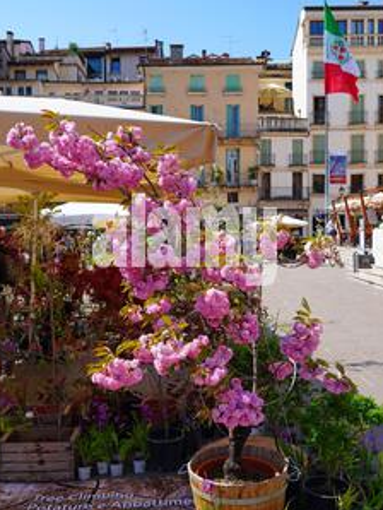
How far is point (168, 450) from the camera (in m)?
4.133
